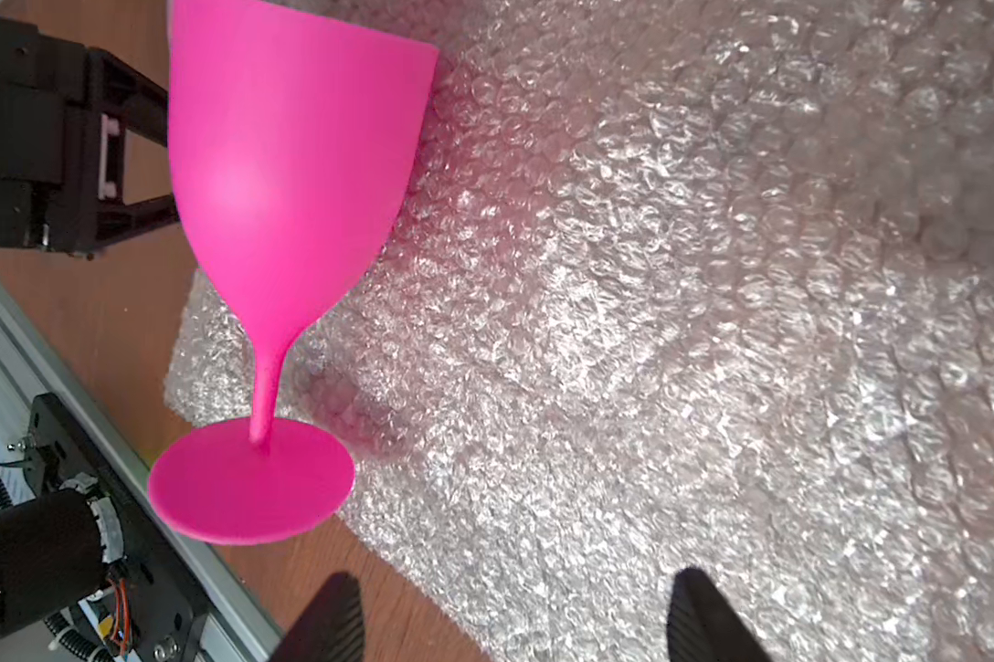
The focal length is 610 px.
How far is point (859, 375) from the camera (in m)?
0.161
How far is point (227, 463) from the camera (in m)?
0.231
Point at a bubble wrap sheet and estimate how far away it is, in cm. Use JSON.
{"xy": [899, 278], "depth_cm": 15.4}
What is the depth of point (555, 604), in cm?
21.7
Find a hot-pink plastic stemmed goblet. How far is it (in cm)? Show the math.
Location: (296, 91)
Edges: (202, 539), (305, 14)
Span in the image = sqrt((305 - 202)^2 + (539 - 14)^2) = 535 px
Physical span: about 16.3 cm
Depth = focal length * physical span / span in the image = 610 * 16.3 / 535 = 18.6 cm
